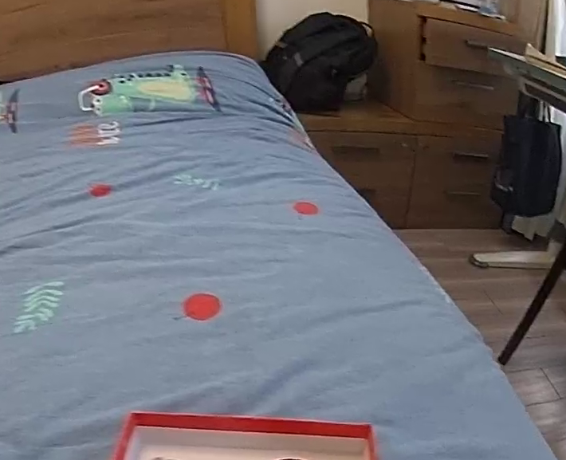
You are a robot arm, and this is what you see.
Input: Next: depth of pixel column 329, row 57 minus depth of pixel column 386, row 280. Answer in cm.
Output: Approximately 94.1 cm.
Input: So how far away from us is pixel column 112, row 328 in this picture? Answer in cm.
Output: 51.1 cm.
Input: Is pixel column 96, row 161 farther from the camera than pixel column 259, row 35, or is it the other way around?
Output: It's pixel column 259, row 35.
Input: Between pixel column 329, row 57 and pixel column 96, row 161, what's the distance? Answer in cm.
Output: 94.1 cm or so.
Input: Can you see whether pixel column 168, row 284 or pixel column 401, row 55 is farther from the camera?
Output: Pixel column 401, row 55, it's more distant.
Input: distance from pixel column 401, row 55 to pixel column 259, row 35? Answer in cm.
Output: approx 51.4 cm
